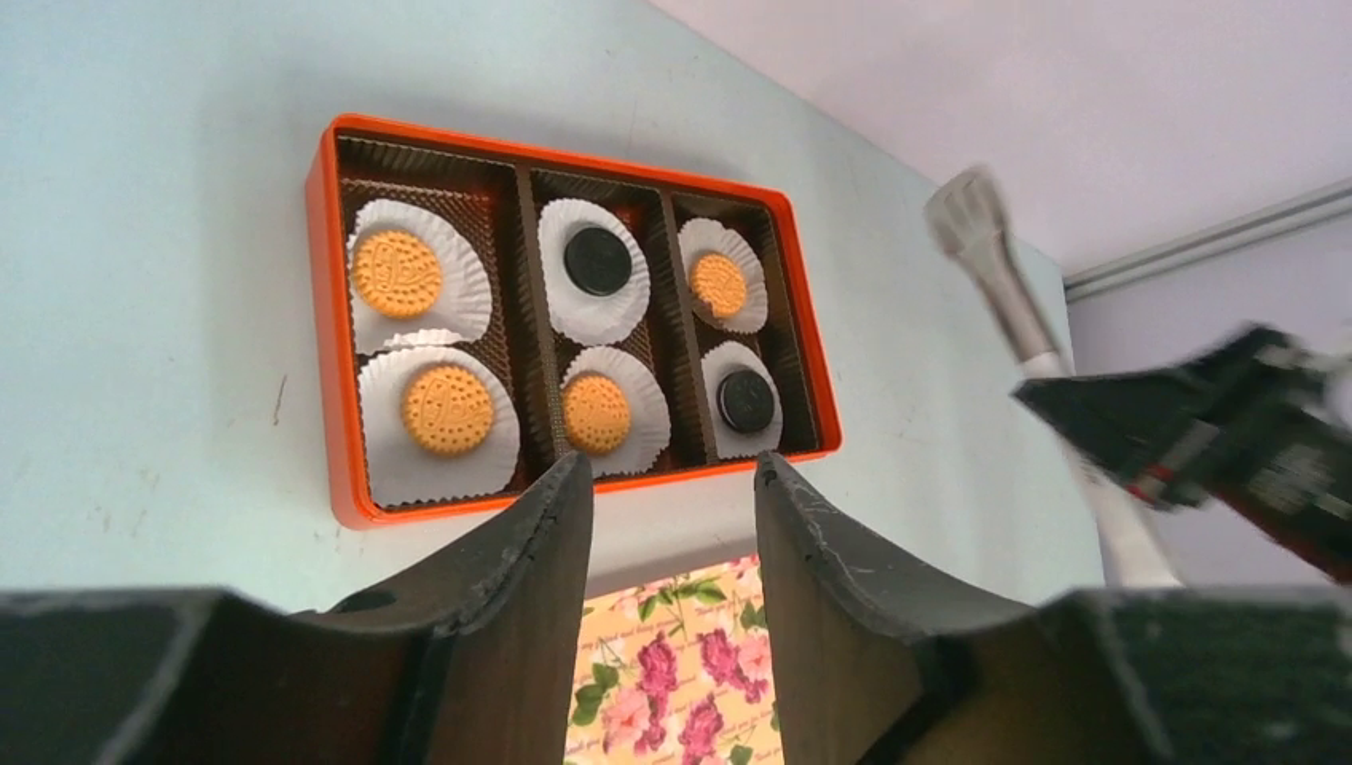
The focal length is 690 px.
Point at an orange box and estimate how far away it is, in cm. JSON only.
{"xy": [495, 179], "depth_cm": 40.3}
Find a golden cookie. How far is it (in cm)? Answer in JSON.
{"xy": [396, 270], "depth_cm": 37.2}
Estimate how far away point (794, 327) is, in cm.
50.9
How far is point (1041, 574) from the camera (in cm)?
71.0
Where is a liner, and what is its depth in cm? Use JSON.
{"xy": [415, 477], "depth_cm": 35.5}
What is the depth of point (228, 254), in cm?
33.6
